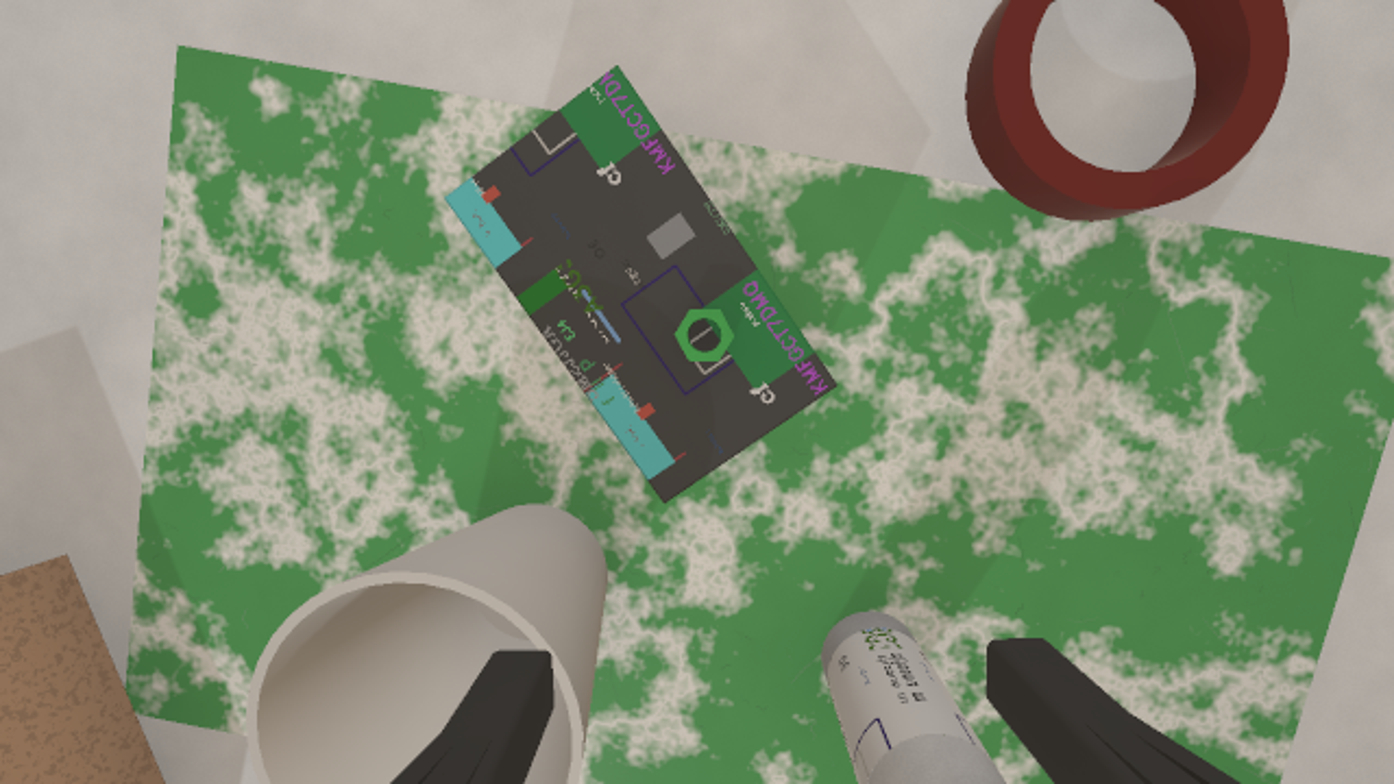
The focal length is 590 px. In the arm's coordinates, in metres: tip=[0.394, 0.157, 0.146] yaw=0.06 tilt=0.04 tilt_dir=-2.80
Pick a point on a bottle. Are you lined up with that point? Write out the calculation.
Bottle: pixel (898, 708)
Going straight down, the gripper lands at: (738, 462)
Error right in the picture ≈ 0.049 m
Error up in the picture ≈ -0.068 m
Picture right, in the arm's axes = (cos(yaw), sin(yaw)) = (cos(0.06), sin(0.06)) = (0.998, 0.060)
Picture up, in the arm's axes = (-sin(yaw), cos(yaw)) = (-0.060, 0.998)
Move = error right × picture right + error up × picture up = 0.049 × (0.998, 0.060) + (-0.068) × (-0.060, 0.998) = (0.053, -0.065) m
New position = tip + move = (0.394, 0.157) + (0.053, -0.065) = (0.447, 0.092) m
Distance to move = √(0.053² + (-0.065)²) = 0.084 m
Lined up (within 0.02 m)? 0.084 ≥ 0.02, so no
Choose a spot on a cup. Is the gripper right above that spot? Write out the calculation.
Cup: pixel (428, 647)
Going straight down, the gripper lands at: (738, 462)
Error right in the picture ≈ -0.122 m
Error up in the picture ≈ -0.062 m
Picture right, in the arm's axes = (cos(yaw), sin(yaw)) = (cos(0.06), sin(0.06)) = (0.998, 0.060)
Picture up, in the arm's axes = (-sin(yaw), cos(yaw)) = (-0.060, 0.998)
Move = error right × picture right + error up × picture up = -0.122 × (0.998, 0.060) + (-0.062) × (-0.060, 0.998) = (-0.118, -0.069) m
New position = tip + move = (0.394, 0.157) + (-0.118, -0.069) = (0.276, 0.088) m
Distance to move = √((-0.118)² + (-0.069)²) = 0.137 m
Lined up (within 0.02 m)? 0.137 ≥ 0.02, so no
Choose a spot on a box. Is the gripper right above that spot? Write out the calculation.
Box: pixel (632, 282)
Going straight down, the gripper lands at: (738, 462)
Error right in the picture ≈ -0.035 m
Error up in the picture ≈ 0.073 m
Picture right, in the arm's axes = (cos(yaw), sin(yaw)) = (cos(0.06), sin(0.06)) = (0.998, 0.060)
Picture up, in the arm's axes = (-sin(yaw), cos(yaw)) = (-0.060, 0.998)
Move = error right × picture right + error up × picture up = -0.035 × (0.998, 0.060) + 0.073 × (-0.060, 0.998) = (-0.039, 0.071) m
New position = tip + move = (0.394, 0.157) + (-0.039, 0.071) = (0.355, 0.228) m
Distance to move = √((-0.039)² + 0.071²) = 0.081 m
Lined up (within 0.02 m)? 0.081 ≥ 0.02, so no
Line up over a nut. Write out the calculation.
Nut: pixel (704, 353)
Going straight down, the gripper lands at: (738, 462)
Error right in the picture ≈ -0.012 m
Error up in the picture ≈ 0.050 m
Picture right, in the arm's axes = (cos(yaw), sin(yaw)) = (cos(0.06), sin(0.06)) = (0.998, 0.060)
Picture up, in the arm's axes = (-sin(yaw), cos(yaw)) = (-0.060, 0.998)
Move = error right × picture right + error up × picture up = -0.012 × (0.998, 0.060) + 0.050 × (-0.060, 0.998) = (-0.015, 0.049) m
New position = tip + move = (0.394, 0.157) + (-0.015, 0.049) = (0.379, 0.206) m
Distance to move = √((-0.015)² + 0.049²) = 0.051 m
Lined up to begin with (within 0.02 m)? 0.051 ≥ 0.02, so no
